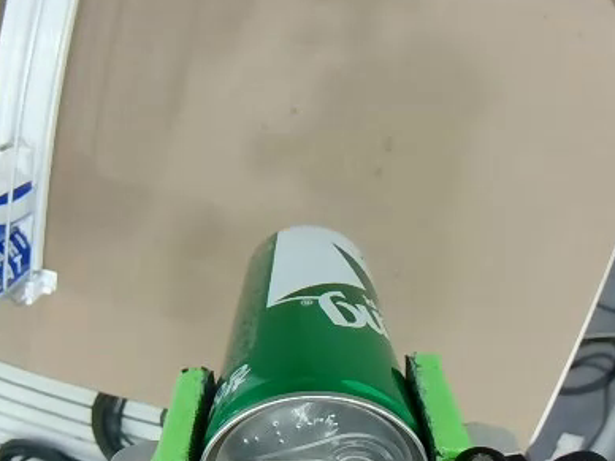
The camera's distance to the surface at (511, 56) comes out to four hundred nineteen millimetres.
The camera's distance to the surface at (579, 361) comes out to one thousand four hundred sixty-two millimetres.
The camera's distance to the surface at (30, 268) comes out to four hundred sixty-one millimetres.
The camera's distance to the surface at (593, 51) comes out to four hundred fifteen millimetres.
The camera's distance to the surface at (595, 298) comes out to four hundred seventy-five millimetres.
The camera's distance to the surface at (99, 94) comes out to four hundred thirty-four millimetres.
